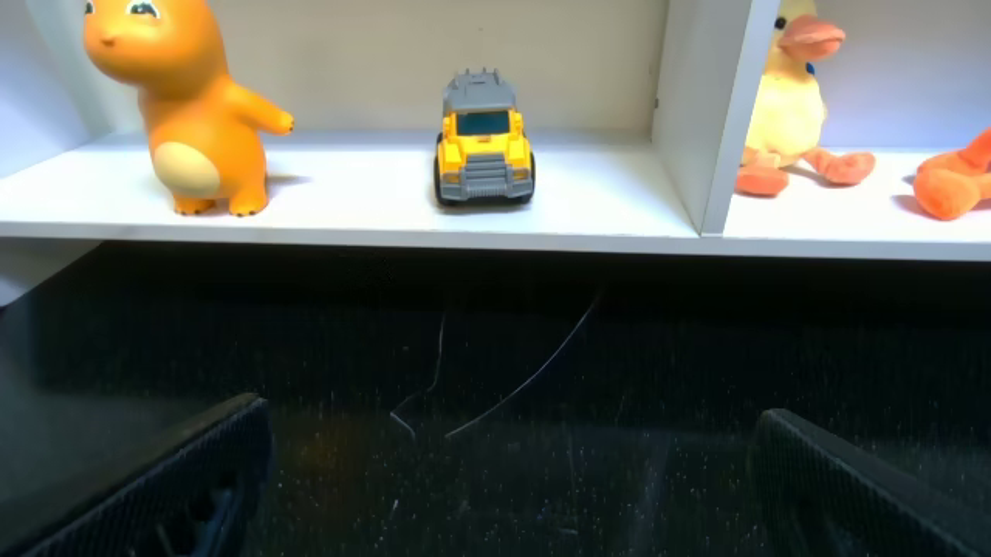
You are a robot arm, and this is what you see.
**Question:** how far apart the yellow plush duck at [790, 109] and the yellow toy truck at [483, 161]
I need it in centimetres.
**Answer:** Around 20.5 cm.

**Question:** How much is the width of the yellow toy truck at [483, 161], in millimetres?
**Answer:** Around 53 mm.

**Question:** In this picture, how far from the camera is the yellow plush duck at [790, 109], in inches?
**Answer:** Around 12.7 in.

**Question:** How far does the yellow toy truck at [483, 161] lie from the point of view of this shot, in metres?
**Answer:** Around 0.295 m.

